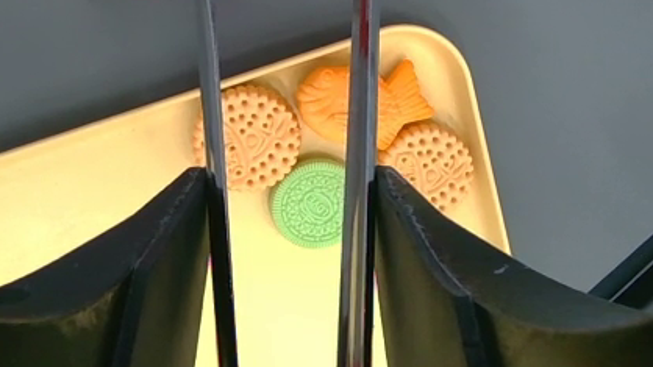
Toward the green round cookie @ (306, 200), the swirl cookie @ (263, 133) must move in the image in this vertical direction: down.
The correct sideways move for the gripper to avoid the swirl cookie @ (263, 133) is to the right.
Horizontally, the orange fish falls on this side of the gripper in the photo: right
